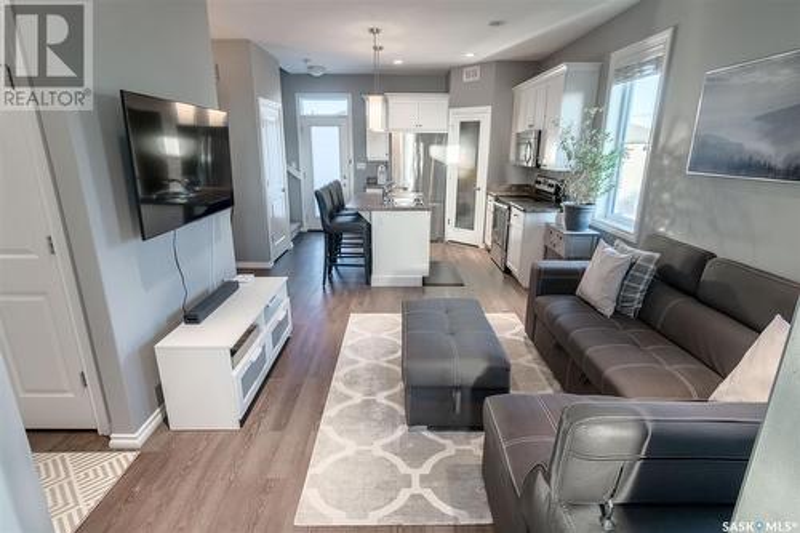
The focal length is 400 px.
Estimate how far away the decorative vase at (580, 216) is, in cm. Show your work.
Edge pixels: (562, 210), (593, 210)
True span ≈ 29.1 cm
Span in pixels = 593 - 562 = 31 px
Distance from the camera = focal length × true span / span in pixels = 400 × 29.1 / 31 = 375.5 cm
